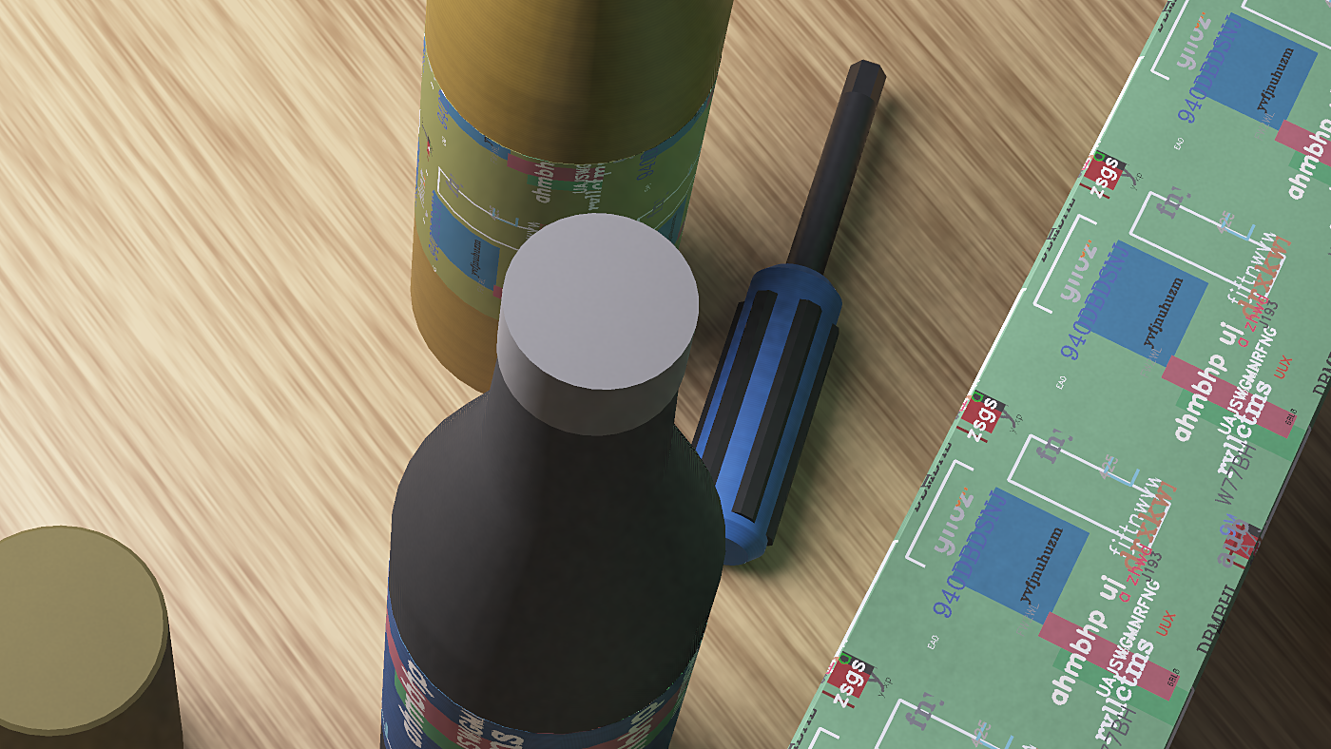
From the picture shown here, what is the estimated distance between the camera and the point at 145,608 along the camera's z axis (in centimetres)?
61.0

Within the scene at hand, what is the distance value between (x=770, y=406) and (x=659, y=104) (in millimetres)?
116

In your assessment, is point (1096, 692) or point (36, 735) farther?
point (36, 735)

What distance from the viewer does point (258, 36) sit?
2.479 feet

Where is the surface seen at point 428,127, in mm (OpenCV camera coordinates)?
(-49, -51, 644)

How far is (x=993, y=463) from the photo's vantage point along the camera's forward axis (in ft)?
1.69

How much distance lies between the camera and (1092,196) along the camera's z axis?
538 millimetres

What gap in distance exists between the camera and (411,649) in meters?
0.57

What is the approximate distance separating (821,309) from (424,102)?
12.0 cm

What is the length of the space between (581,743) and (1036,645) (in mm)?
107

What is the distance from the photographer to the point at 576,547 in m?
0.52

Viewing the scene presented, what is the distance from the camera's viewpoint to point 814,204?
2.405 ft

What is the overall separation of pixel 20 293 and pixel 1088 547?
30.6 centimetres

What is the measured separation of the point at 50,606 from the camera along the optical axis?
0.61m

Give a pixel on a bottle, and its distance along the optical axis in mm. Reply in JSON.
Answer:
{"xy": [559, 516], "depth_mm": 512}

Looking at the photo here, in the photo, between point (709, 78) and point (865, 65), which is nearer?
point (709, 78)

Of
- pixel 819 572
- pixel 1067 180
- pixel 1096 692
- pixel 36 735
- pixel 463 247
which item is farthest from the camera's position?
pixel 1067 180

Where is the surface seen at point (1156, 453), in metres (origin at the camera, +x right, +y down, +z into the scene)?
(0.081, 0.013, 0.518)
